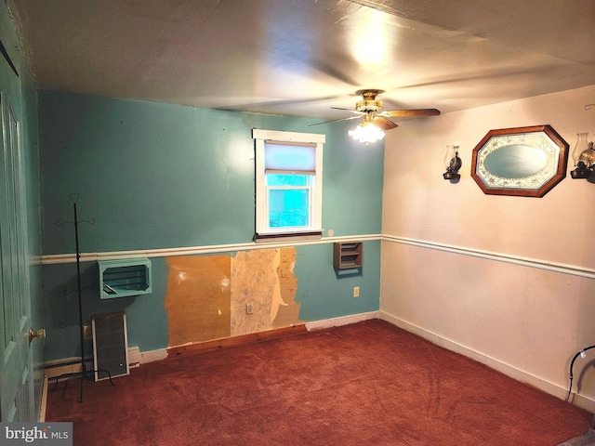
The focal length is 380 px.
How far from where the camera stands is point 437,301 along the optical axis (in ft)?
13.3

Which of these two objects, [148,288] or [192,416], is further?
[148,288]

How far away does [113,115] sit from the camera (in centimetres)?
327

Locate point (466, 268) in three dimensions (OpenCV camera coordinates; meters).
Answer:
(1.66, 0.45, 3.76)

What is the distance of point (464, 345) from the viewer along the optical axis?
379 cm

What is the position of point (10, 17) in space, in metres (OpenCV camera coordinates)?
(-1.23, -0.88, 1.63)

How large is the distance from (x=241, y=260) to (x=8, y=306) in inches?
104

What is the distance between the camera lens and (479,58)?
7.19 feet

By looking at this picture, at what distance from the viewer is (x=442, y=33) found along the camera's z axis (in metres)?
1.85

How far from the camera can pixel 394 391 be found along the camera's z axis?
3.10 m

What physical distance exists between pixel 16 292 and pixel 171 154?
86.2 inches

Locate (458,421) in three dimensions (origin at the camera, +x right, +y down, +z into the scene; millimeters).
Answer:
(1148, 1412, 2715)

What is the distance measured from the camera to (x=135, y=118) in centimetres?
335

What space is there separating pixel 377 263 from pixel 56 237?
11.3 feet

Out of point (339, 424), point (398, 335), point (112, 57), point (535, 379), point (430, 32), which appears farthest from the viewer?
point (398, 335)

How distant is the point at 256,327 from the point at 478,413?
2.20 meters

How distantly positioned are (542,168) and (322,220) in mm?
2176

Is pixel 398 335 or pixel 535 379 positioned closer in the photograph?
pixel 535 379

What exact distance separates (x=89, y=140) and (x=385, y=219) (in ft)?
10.7

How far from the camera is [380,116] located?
9.89 ft

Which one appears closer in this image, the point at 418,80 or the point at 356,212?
the point at 418,80

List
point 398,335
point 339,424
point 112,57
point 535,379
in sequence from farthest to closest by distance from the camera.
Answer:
point 398,335, point 535,379, point 339,424, point 112,57

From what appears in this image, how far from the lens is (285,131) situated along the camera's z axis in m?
4.05
